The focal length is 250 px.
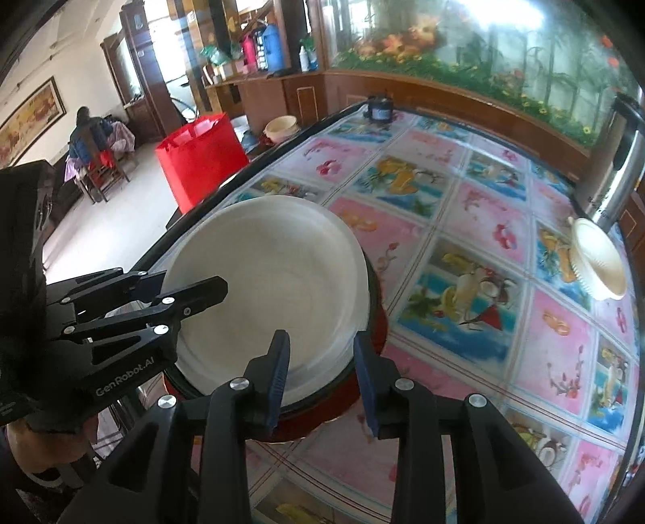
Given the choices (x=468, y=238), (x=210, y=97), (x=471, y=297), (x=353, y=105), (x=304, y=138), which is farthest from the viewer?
(x=210, y=97)

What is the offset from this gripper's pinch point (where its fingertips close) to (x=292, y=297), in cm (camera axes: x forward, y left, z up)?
(4.7, 2.1, 1.9)

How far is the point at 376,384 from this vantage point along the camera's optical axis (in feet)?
0.258

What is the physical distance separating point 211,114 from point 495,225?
2378mm

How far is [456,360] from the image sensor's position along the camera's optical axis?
0.197m

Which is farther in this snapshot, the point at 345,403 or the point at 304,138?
the point at 304,138

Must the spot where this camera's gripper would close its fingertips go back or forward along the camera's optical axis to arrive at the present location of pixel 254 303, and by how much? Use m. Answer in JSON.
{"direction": "forward", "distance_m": 0.048}

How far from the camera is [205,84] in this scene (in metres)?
1.395

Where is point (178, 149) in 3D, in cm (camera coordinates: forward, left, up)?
(50.3, 36.2, 31.5)

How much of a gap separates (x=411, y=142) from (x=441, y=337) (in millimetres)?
392

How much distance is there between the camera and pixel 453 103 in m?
0.863

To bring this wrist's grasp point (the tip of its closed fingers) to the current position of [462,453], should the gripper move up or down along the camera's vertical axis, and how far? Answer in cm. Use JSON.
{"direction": "down", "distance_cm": 1.7}

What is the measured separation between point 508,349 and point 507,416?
2.78 inches

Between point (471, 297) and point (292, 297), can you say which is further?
point (471, 297)

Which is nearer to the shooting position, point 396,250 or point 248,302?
point 248,302

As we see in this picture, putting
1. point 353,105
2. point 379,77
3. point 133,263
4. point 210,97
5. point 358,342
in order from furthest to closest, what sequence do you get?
point 210,97 → point 133,263 → point 379,77 → point 353,105 → point 358,342

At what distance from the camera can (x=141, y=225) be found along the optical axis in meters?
1.657

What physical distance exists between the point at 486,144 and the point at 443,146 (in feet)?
0.447

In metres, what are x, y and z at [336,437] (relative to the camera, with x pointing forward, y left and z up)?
(0.172, -0.014, -0.136)

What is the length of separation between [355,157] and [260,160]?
17.4 cm

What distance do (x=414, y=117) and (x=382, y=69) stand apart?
32.31 inches

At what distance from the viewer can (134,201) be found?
6.319 ft

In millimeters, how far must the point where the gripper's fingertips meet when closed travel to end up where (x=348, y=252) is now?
54

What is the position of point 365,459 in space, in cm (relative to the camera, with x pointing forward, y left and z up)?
(15.8, -3.7, -15.2)

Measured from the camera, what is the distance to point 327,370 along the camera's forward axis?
12.2 cm

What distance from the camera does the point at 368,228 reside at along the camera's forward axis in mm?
298

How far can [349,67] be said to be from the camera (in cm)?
102.6
